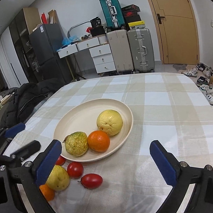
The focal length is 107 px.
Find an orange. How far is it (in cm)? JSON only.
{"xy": [47, 191], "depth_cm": 13.4}
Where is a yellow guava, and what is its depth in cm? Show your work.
Location: (109, 122)
Endpoints: (98, 115), (121, 128)
Span in the image = √((121 − 98)² + (128 − 115)²) = 26 px
True span ≈ 5.7 cm
Depth = focal length × true span / span in the image = 107 × 5.7 / 26 = 23.5 cm
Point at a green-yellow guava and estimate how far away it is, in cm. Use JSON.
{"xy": [76, 144], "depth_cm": 19.7}
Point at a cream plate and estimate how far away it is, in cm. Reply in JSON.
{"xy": [80, 117], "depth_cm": 33.3}
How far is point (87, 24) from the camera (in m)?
1.644
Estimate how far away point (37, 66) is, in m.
2.139
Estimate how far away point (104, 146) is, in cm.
20.1
